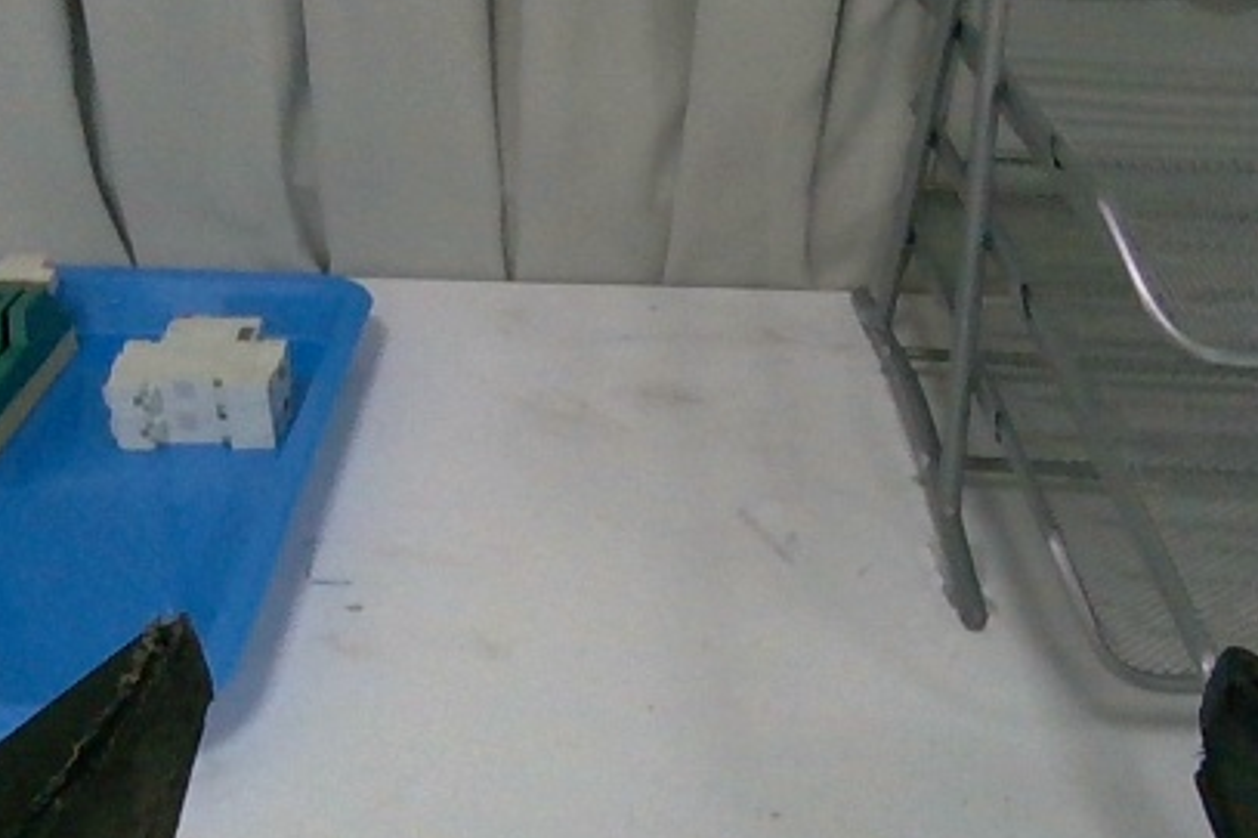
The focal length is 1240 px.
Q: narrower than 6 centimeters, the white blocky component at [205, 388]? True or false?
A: False
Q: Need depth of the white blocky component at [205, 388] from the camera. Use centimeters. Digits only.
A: 57.5
